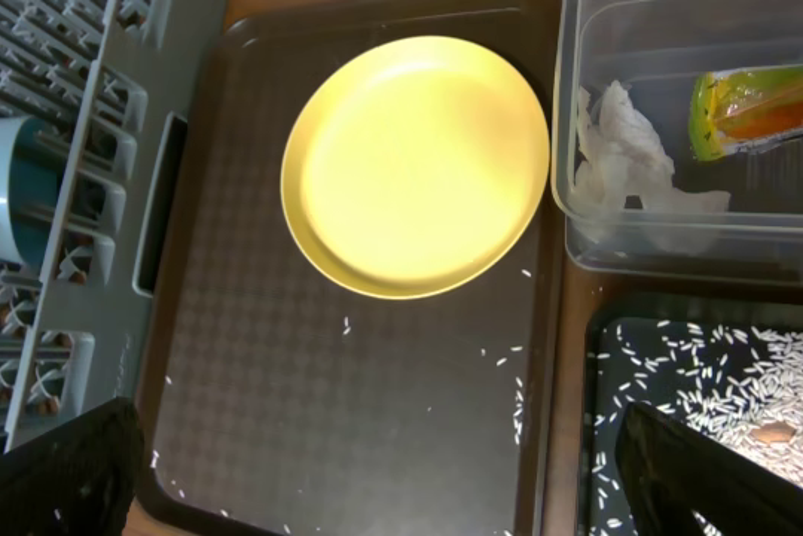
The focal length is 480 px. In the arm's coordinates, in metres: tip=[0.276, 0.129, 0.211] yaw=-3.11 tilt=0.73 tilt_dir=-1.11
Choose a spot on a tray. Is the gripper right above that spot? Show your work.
Tray: pixel (348, 389)
Going straight down, the gripper lands at: (501, 397)
Gap right in the picture ≈ -0.100 m
Gap up in the picture ≈ 0.004 m
Picture right, in the arm's axes = (cos(yaw), sin(yaw)) = (cos(-3.11), sin(-3.11)) = (-1.000, -0.032)
Picture up, in the arm's axes = (-sin(yaw), cos(yaw)) = (0.032, -1.000)
Move = gap right × picture right + gap up × picture up = -0.100 × (-1.000, -0.032) + 0.004 × (0.032, -1.000) = (0.100, -0.001) m
New position = tip + move = (0.276, 0.129) + (0.100, -0.001) = (0.376, 0.128) m
Length of the move = √(0.100² + (-0.001)²) = 0.100 m
Lined up (within 0.02 m)? 0.100 ≥ 0.02, so no
